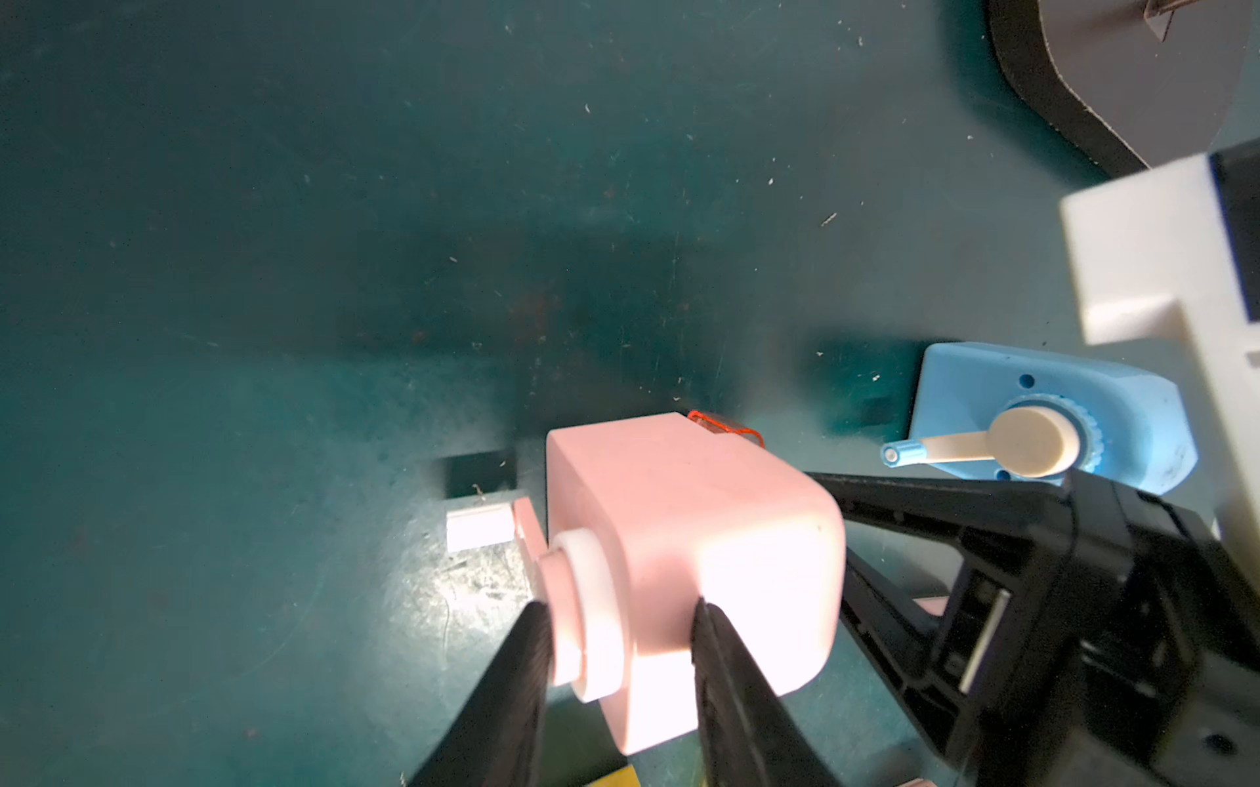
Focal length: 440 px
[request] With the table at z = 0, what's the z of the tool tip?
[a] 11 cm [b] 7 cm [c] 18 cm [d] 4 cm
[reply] b
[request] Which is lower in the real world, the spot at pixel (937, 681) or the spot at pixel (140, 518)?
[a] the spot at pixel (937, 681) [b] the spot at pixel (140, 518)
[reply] b
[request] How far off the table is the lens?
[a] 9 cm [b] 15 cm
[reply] b
